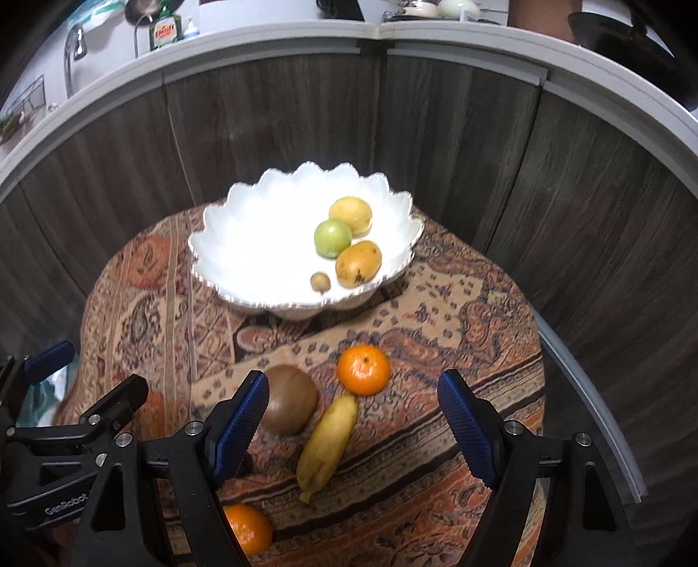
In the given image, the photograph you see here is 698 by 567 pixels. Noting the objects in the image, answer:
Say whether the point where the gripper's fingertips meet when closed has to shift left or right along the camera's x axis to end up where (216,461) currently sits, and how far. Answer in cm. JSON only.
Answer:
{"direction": "left", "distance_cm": 4.2}

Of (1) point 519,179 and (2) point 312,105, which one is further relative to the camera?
(2) point 312,105

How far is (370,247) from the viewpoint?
302 mm

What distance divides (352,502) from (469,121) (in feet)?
1.649

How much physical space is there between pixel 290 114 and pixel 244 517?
2.057ft

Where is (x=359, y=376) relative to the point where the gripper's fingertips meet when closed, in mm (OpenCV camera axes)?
(5, 28, 92)

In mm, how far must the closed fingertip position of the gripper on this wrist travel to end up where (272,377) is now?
102

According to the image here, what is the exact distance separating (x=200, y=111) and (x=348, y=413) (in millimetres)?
548

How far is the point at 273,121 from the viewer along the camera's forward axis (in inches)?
17.50

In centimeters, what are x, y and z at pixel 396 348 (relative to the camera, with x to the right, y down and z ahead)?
(4.5, 5.0, 27.3)

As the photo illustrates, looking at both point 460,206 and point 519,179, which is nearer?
point 519,179

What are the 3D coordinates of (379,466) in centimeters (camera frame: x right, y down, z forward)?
(2.3, 14.3, 19.8)

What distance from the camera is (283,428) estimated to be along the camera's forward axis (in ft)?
0.622

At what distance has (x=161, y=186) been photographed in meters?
0.414

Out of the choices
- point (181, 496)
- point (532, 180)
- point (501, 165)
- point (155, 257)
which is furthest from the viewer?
point (155, 257)

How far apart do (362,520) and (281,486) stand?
7.3cm

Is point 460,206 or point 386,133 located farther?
point 386,133

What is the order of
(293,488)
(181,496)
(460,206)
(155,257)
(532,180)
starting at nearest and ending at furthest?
(181,496), (293,488), (532,180), (155,257), (460,206)

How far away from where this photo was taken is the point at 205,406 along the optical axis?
223 millimetres

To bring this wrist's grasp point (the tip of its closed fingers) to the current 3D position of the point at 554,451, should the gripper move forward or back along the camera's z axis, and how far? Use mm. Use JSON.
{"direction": "back", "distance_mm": 72}

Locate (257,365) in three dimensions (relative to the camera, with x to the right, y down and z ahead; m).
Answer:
(-0.097, 0.067, 0.257)

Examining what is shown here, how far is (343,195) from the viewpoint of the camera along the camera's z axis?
0.394 metres

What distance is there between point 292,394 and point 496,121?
42.3 cm

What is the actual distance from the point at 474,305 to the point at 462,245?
121mm

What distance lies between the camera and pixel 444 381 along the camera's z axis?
107 mm

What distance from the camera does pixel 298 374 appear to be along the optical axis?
0.690 feet

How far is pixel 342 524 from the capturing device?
16.3 centimetres
